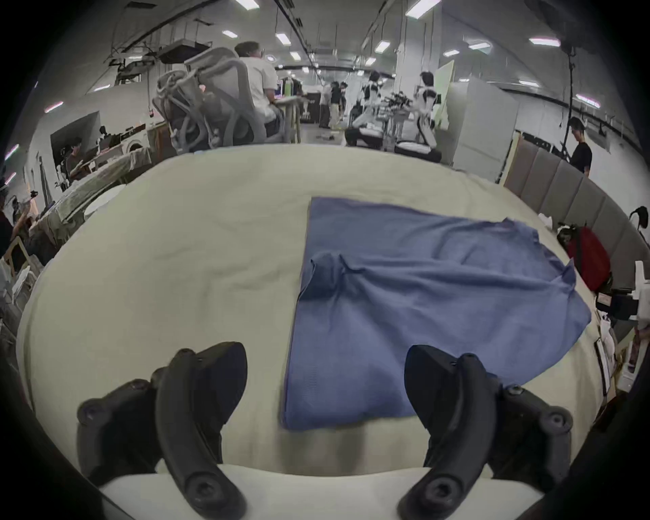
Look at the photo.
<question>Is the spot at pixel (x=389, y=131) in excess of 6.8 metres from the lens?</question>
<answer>No.</answer>
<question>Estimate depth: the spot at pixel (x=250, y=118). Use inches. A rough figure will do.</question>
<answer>32 inches.</answer>
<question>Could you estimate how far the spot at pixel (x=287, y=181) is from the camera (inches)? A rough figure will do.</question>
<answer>16 inches.</answer>
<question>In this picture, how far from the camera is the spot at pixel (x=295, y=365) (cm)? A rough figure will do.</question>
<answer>13 centimetres.</answer>
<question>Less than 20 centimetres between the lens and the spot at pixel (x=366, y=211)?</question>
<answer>No.</answer>
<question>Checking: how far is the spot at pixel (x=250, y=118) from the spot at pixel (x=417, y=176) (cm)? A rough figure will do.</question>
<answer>90 centimetres.</answer>
